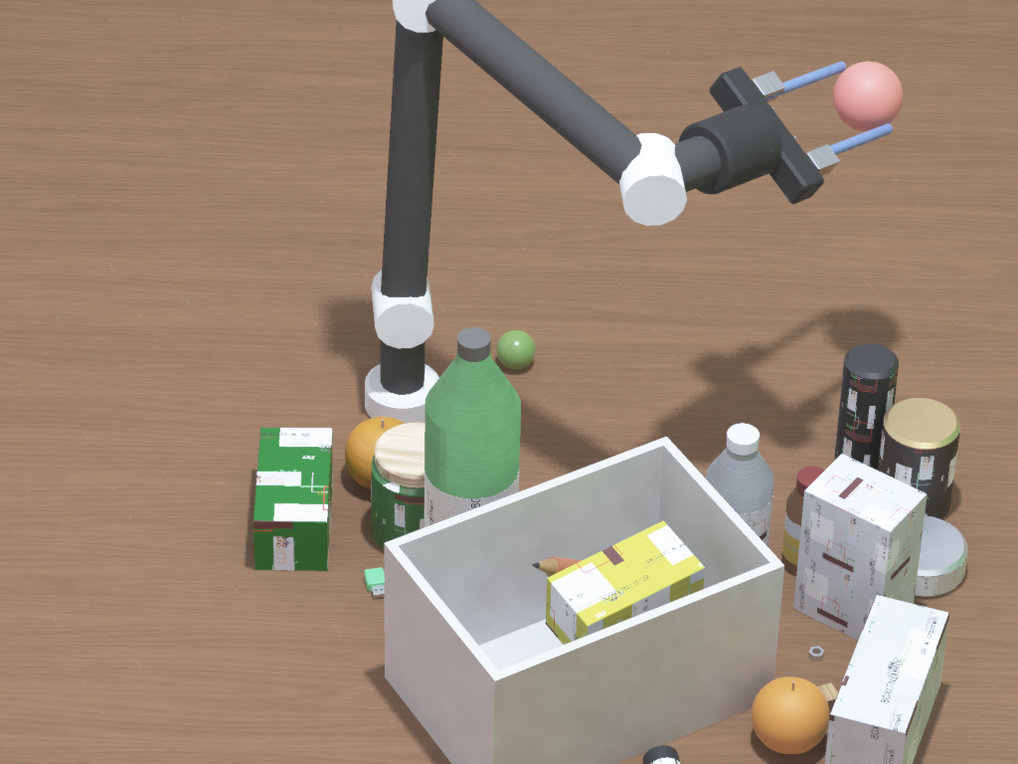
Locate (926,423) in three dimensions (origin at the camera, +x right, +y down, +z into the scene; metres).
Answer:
(0.401, 0.040, 3.653)

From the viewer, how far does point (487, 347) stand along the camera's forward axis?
134.68 inches

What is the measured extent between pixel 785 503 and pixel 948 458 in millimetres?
174

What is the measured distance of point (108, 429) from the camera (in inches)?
149.25

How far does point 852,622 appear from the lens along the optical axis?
3572 millimetres

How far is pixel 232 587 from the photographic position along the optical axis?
3.62 metres

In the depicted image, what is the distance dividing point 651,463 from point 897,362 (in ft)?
0.99

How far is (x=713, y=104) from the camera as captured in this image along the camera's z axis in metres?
4.22

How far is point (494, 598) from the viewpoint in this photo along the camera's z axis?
353.5 cm

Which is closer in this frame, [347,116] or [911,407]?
[911,407]

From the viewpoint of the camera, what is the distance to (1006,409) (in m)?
3.84

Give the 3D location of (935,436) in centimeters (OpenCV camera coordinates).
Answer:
(40.9, 5.2, 363.9)

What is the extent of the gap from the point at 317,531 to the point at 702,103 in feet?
2.83

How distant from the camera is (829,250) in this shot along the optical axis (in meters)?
4.03

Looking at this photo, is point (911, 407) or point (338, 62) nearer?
point (911, 407)

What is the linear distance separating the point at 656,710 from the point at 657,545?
0.491 feet

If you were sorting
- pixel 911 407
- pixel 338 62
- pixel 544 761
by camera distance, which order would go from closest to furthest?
1. pixel 544 761
2. pixel 911 407
3. pixel 338 62
